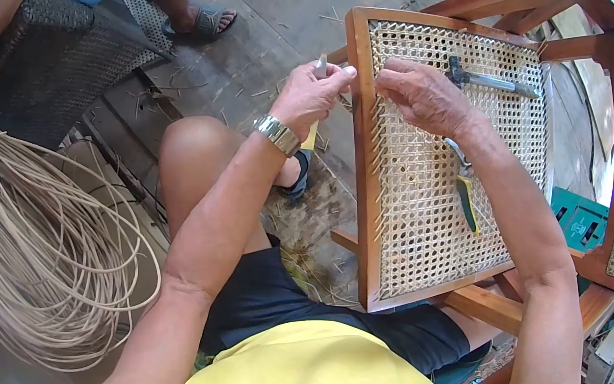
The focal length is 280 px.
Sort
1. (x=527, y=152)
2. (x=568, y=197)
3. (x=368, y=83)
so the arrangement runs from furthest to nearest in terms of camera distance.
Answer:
(x=568, y=197) → (x=527, y=152) → (x=368, y=83)

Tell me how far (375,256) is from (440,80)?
0.918ft

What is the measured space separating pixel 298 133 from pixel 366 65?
0.15 metres

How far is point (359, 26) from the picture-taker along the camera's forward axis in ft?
1.18

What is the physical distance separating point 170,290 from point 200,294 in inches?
1.46

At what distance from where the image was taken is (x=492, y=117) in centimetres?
41.0

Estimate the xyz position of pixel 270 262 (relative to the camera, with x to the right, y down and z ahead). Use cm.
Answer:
(-6.1, 11.7, 45.6)

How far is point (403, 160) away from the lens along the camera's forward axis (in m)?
0.41

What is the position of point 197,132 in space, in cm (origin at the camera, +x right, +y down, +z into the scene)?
(-14.0, -7.4, 33.3)

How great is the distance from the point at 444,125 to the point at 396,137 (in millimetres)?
99

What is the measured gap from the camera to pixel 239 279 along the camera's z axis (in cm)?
44.5

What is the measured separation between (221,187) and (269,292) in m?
0.23

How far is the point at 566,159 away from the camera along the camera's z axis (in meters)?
0.90

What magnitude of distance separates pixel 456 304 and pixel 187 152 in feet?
1.77

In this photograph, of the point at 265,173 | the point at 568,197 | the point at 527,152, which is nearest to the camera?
the point at 265,173

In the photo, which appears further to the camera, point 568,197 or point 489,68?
point 568,197

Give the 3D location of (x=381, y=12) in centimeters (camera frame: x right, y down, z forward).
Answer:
(11.3, -27.4, 35.5)

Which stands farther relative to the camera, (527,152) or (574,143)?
(574,143)

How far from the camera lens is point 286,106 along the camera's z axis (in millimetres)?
302

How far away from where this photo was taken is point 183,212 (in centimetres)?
34.5

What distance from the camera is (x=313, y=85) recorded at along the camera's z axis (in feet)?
1.01

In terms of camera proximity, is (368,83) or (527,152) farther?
(527,152)

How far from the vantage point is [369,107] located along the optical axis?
38.3cm
